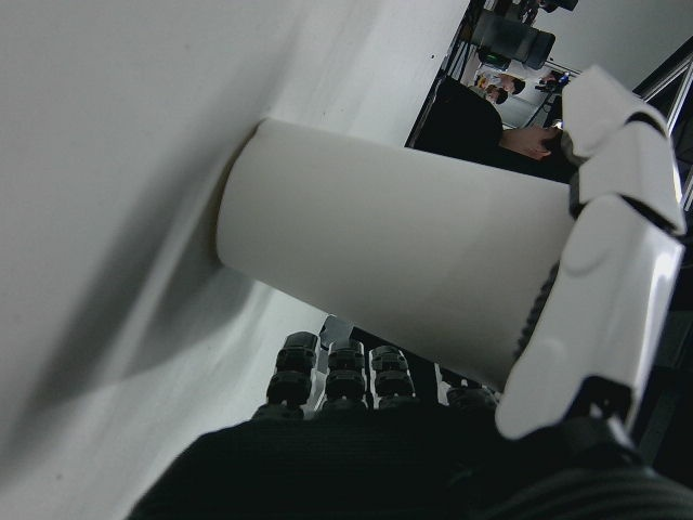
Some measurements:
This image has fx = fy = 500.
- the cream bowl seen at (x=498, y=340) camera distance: no cream bowl in view
- the table seen at (x=130, y=130) camera depth: 10.1 cm
- d(point (x=261, y=120), point (x=214, y=330)): 9.0 cm
